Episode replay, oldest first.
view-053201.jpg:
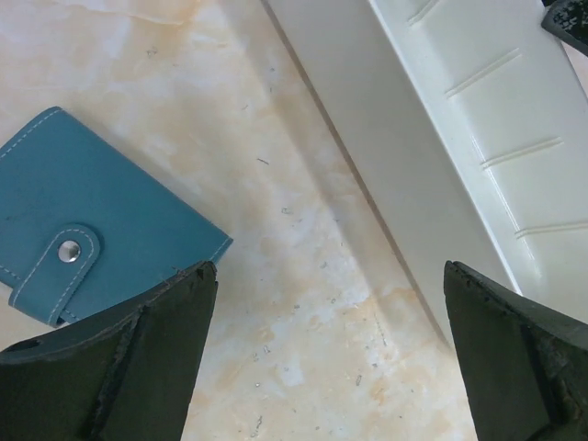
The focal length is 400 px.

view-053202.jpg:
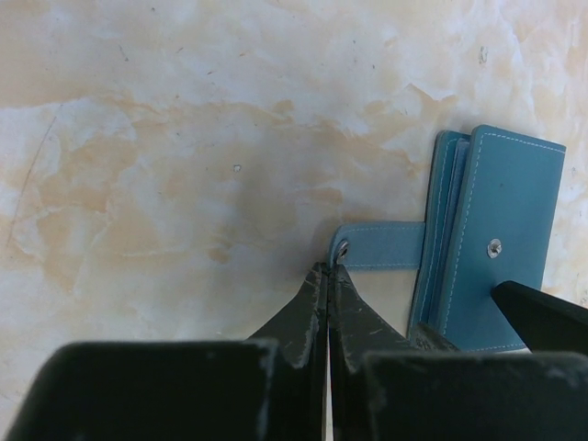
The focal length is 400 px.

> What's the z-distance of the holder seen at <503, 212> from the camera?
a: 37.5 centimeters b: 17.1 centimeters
b
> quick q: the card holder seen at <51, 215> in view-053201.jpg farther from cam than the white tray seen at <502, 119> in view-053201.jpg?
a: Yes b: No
b
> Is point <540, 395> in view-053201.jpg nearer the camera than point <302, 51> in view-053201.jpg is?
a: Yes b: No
a
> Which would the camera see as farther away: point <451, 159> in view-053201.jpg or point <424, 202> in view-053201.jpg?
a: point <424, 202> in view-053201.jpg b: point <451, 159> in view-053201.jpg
a
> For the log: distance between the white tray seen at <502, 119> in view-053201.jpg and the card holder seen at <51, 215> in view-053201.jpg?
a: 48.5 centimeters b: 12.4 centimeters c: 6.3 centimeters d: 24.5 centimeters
d
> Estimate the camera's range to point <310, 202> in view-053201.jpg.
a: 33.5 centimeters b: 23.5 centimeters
b
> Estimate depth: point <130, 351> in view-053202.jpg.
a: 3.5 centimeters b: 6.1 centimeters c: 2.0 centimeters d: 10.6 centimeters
a
